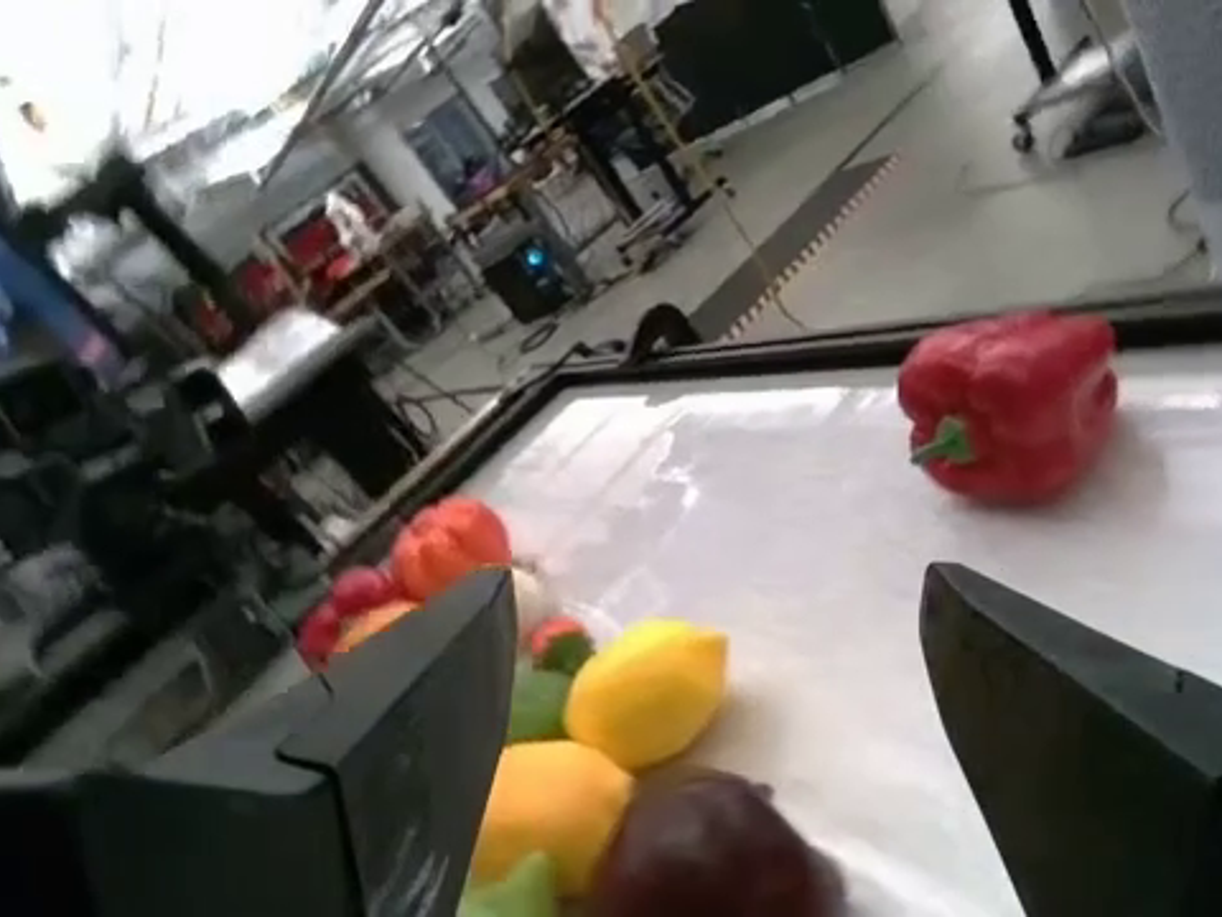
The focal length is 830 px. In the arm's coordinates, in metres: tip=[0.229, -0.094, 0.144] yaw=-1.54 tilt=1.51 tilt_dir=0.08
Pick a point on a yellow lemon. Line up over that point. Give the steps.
Yellow lemon: pixel (647, 686)
Where the gripper would land: below the picture
Error right in the picture ≈ -0.093 m
Error up in the picture ≈ 0.158 m
Picture right, in the arm's axes = (cos(yaw), sin(yaw)) = (cos(-1.54), sin(-1.54)) = (0.031, -1.000)
Picture up, in the arm's axes = (-sin(yaw), cos(yaw)) = (1.000, 0.031)
Move = error right · picture right + error up · picture up = -0.093 · (0.031, -1.000) + 0.158 · (1.000, 0.031) = (0.155, 0.098) m
Target = tip + move = (0.229, -0.094) + (0.155, 0.098) = (0.384, 0.004) m
Length of the move = √(0.155² + 0.098²) = 0.183 m
Lined up already (within 0.02 m)? 0.183 ≥ 0.02, so no
